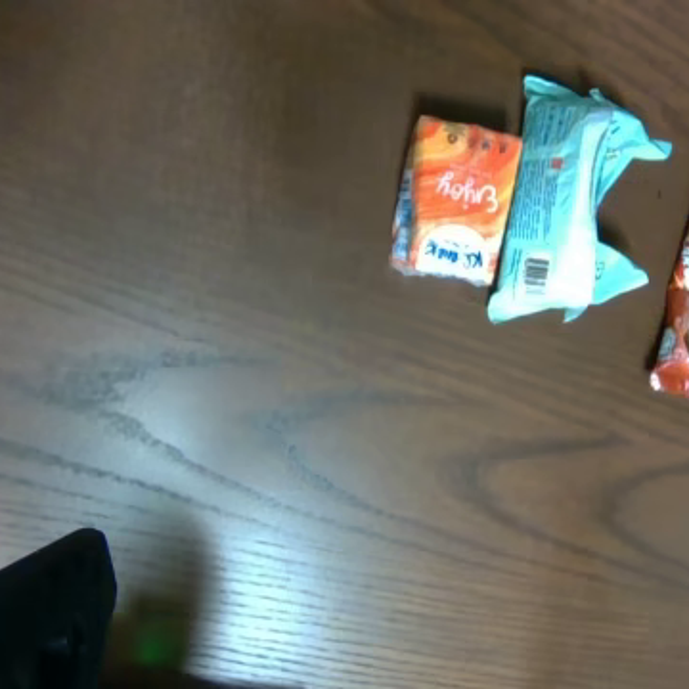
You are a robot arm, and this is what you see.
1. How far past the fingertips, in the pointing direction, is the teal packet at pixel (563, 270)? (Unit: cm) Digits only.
22.8
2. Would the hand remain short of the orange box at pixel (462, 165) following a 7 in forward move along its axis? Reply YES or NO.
YES.
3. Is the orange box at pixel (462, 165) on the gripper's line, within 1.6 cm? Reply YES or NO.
NO.
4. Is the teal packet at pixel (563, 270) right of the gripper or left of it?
right
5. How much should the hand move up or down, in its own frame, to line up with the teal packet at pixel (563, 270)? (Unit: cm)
3.2 down
